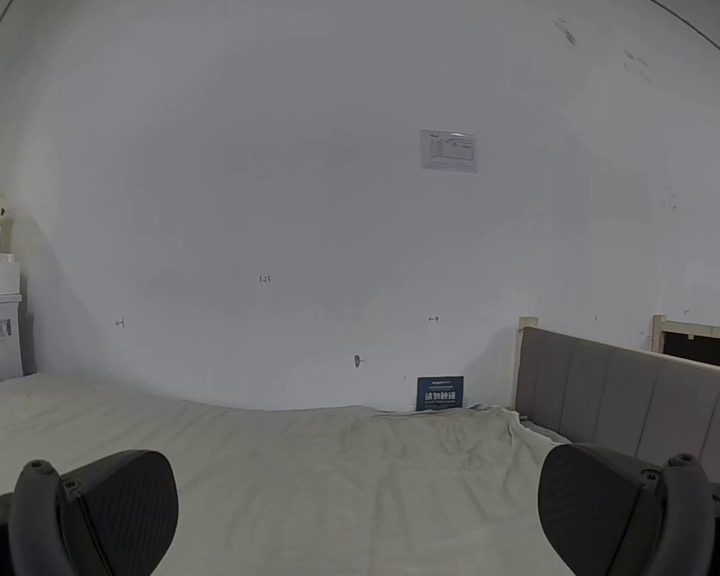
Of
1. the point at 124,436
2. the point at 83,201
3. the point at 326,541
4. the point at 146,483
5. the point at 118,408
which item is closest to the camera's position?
the point at 146,483

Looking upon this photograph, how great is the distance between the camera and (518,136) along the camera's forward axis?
119.6cm

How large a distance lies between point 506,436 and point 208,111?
5.142 feet

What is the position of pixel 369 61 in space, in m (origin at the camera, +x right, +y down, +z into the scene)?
(0.038, -0.924, 1.179)

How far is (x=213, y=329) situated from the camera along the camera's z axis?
116.6cm

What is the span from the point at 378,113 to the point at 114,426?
139.6 centimetres

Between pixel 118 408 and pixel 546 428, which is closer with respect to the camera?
pixel 546 428

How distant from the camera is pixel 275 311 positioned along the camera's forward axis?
46.17 inches

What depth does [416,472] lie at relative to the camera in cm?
69.9

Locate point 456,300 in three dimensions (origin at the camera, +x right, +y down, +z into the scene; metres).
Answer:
(0.348, 0.044, 1.190)

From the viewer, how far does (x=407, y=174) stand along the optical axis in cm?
118.6

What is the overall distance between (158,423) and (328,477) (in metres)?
0.575

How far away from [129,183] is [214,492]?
1.239 m

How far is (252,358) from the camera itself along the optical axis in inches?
45.99

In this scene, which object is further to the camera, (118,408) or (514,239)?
(514,239)

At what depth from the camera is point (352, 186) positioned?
1181mm

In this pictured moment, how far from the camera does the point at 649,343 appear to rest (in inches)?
47.60

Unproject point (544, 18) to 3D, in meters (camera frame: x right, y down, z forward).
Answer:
(0.952, -1.389, 1.199)

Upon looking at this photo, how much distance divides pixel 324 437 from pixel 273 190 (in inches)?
33.52

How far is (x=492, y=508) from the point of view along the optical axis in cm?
53.0

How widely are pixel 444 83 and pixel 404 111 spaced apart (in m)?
0.231

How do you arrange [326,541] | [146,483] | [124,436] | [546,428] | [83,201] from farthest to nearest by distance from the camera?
[83,201]
[546,428]
[124,436]
[326,541]
[146,483]
